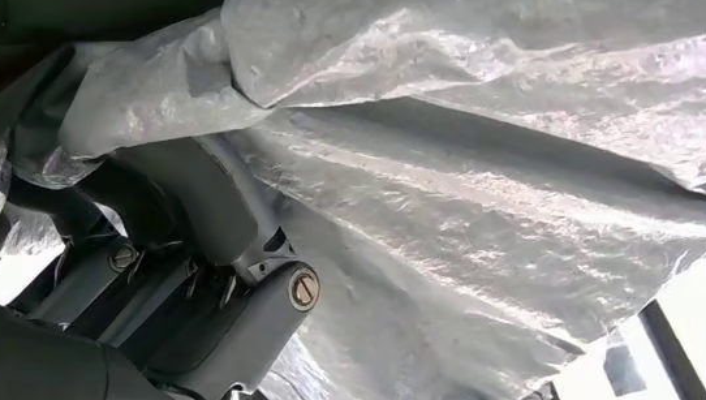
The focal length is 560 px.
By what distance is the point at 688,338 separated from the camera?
314.3 cm

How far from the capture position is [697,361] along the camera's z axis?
10.109 ft

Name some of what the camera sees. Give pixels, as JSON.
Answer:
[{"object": "crinkled package", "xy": [512, 162]}]

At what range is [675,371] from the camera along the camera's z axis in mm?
3050

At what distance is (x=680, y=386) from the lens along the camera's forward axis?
3.019 meters
